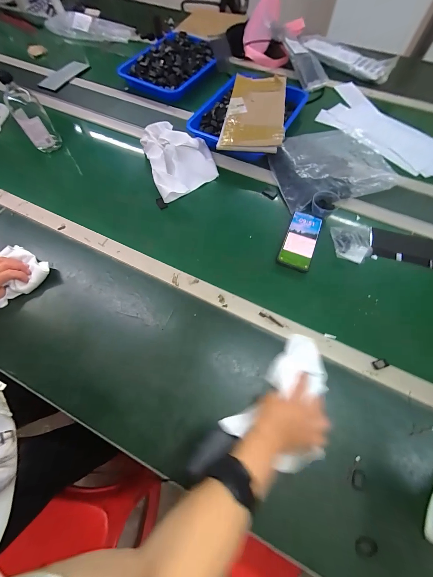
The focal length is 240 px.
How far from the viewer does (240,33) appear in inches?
39.69

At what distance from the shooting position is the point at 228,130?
65.3 centimetres

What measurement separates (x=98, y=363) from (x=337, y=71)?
123.1 cm

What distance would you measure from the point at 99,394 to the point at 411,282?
693 millimetres

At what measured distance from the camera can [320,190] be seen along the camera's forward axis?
581 mm

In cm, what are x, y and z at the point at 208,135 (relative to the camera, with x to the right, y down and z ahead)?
(-2.3, -43.6, 67.5)

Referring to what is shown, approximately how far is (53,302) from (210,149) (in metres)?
0.592

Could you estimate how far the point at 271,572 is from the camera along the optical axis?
540 mm

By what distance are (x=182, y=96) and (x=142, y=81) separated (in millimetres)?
171

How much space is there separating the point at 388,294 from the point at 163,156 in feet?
2.165

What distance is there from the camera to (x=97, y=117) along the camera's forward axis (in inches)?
32.21

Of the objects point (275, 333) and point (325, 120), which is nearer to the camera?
point (275, 333)

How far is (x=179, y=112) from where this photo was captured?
31.88 inches

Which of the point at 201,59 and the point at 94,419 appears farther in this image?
the point at 201,59

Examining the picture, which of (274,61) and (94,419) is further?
(274,61)

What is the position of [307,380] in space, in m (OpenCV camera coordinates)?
(0.155, 0.156, 0.401)

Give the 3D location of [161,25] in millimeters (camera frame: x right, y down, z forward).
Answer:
(-259, -1240, 1117)

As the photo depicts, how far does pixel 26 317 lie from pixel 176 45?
109.8 cm

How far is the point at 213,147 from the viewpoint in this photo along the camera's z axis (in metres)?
0.699

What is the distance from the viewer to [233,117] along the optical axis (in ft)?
2.228

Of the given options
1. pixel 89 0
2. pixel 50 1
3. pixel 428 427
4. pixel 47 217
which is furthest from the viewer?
pixel 89 0

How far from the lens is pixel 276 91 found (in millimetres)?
711

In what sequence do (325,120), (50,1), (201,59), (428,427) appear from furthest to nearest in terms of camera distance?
(50,1) → (201,59) → (325,120) → (428,427)
